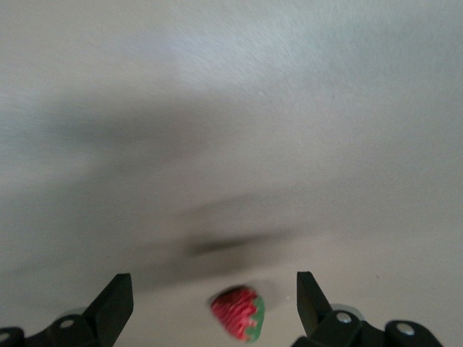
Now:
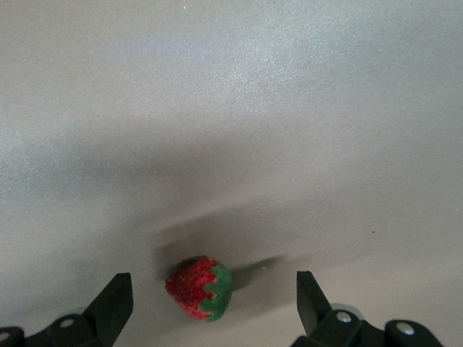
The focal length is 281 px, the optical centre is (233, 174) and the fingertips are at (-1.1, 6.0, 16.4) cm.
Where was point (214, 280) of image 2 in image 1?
[256, 310]
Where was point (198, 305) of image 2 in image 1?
[243, 332]
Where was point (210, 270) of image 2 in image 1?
[253, 301]
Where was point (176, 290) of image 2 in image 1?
[224, 317]
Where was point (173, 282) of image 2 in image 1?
[221, 308]
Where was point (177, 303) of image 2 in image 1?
[222, 326]
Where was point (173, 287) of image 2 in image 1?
[221, 313]
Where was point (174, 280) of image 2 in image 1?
[222, 307]
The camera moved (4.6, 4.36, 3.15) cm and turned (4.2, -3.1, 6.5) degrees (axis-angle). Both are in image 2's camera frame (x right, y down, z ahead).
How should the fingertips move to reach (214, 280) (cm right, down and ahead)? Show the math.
Same point in image 1: (256, 310)
Lens distortion: small
With the camera's turn undone = (256, 310) rotated by (-4.2, 3.1, -6.5) degrees = (290, 333)
Parallax in x = 290 - 214 = 76 px
Pixels from centre = 290 - 233 = 57 px
Depth = (focal length * move right - pixels from centre * move ahead) / parallax = (281 * 4.6 - 57 * 3.15) / 76 = (1292.6 - 179.55) / 76 = 1113.05 / 76 = 14.6 cm
Right of the camera = (x - centre x) * depth / focal length = (214 - 233) * 14.6 / 281 = -1.0 cm
Down from the camera = (y - centre y) * depth / focal length = (280 - 174) * 14.6 / 281 = 5.5 cm
Offset = (right, down, depth) - fingertips = (-1.0, 5.5, 14.6) - (-1.1, 6.0, 16.4) = (0.1, -0.5, -1.8) cm
Between the fingers? yes
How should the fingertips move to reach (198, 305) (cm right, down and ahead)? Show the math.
Same point in image 1: (243, 332)
Lens distortion: small
With the camera's turn undone = (243, 332) rotated by (-4.2, 3.1, -6.5) degrees = (279, 358)
Parallax in x = 279 - 198 = 81 px
Pixels from centre = 279 - 233 = 46 px
Depth = (focal length * move right - pixels from centre * move ahead) / parallax = (281 * 4.6 - 46 * 3.15) / 81 = (1292.6 - 144.9) / 81 = 1147.7 / 81 = 14.2 cm
Right of the camera = (x - centre x) * depth / focal length = (198 - 233) * 14.2 / 281 = -1.8 cm
Down from the camera = (y - centre y) * depth / focal length = (305 - 174) * 14.2 / 281 = 6.6 cm
Offset = (right, down, depth) - fingertips = (-1.8, 6.6, 14.2) - (-1.1, 6.0, 16.4) = (-0.7, 0.6, -2.2) cm
Between the fingers? yes
